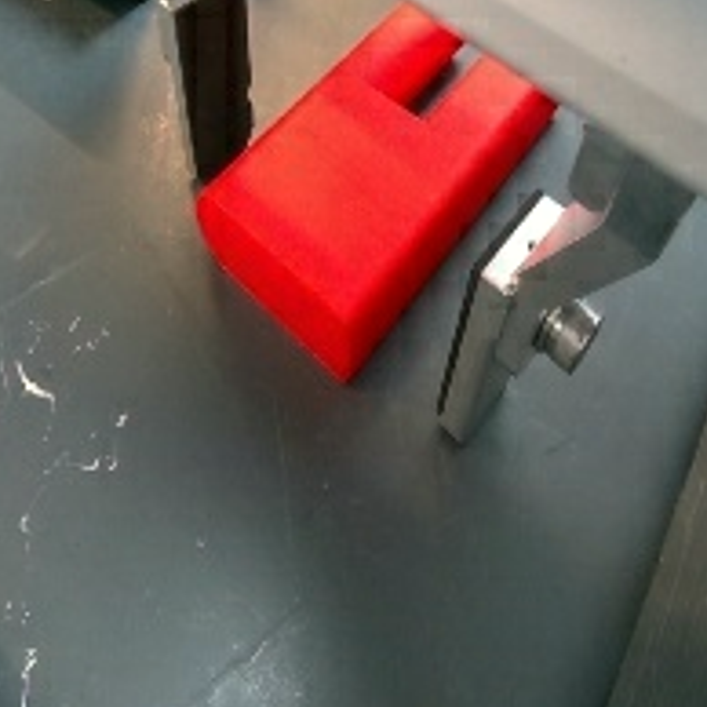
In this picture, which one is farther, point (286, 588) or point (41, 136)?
point (41, 136)

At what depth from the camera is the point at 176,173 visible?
0.550ft

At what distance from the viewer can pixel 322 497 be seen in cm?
12.4

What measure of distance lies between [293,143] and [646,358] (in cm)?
9.5

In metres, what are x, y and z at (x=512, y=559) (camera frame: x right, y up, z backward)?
(0.033, -0.032, -0.120)

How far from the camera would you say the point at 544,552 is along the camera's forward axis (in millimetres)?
121

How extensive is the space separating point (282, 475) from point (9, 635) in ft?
0.201

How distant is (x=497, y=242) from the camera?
115 mm

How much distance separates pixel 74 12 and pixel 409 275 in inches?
6.28

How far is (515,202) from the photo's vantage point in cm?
16.5

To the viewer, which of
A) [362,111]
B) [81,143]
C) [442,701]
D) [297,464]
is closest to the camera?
[442,701]

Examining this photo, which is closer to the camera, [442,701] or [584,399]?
[442,701]

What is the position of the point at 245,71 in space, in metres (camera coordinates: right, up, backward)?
(-0.031, 0.060, -0.160)

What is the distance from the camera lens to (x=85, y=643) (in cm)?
10.8

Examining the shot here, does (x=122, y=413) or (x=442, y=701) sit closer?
(x=442, y=701)

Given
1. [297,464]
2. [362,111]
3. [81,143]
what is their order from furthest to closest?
1. [81,143]
2. [362,111]
3. [297,464]

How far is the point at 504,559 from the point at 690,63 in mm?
81

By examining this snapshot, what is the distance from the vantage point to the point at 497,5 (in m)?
0.072

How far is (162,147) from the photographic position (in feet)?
0.566

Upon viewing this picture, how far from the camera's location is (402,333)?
0.144 meters

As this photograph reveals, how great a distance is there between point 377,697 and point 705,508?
6.8 cm

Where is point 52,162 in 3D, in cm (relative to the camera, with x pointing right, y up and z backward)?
(-9.3, 4.5, -16.9)

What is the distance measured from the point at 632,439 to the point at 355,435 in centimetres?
6.2
